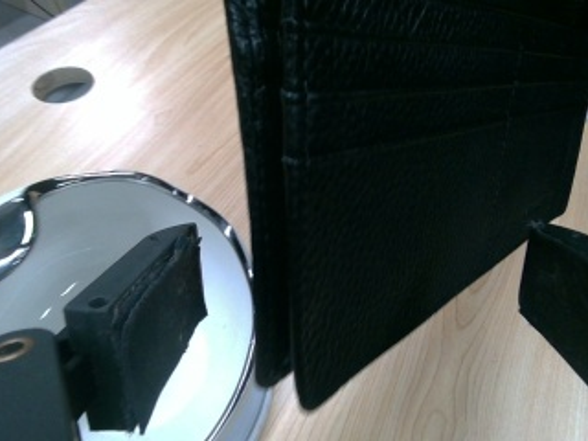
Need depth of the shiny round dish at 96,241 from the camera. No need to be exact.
Close to 20 centimeters.
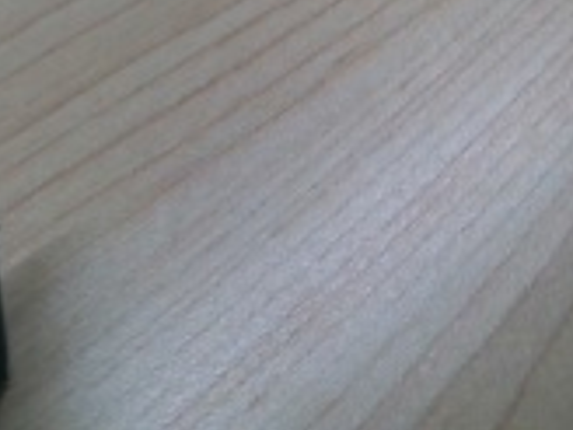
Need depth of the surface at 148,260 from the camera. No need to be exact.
Close to 10 centimeters.
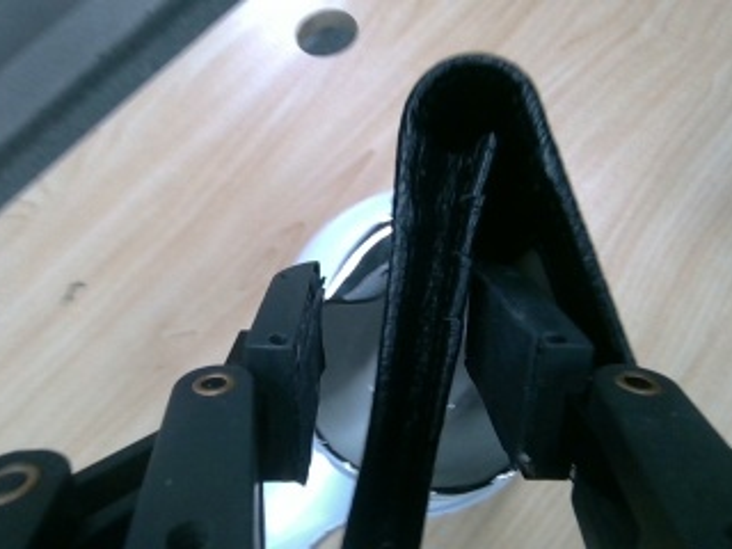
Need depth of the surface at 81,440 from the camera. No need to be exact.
Close to 29 centimeters.
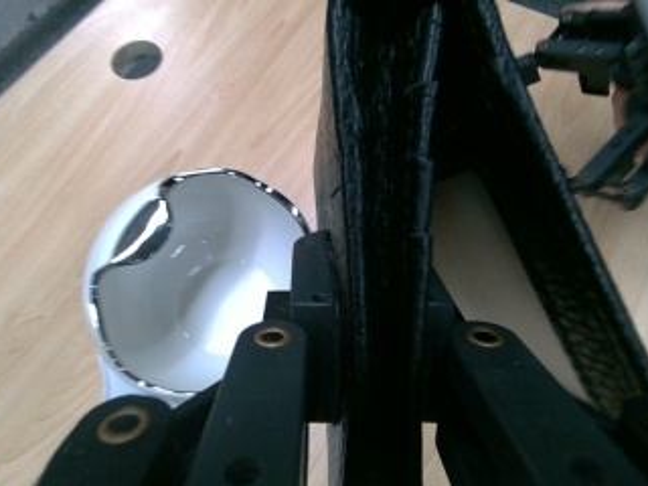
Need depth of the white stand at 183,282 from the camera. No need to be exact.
Close to 31 centimeters.
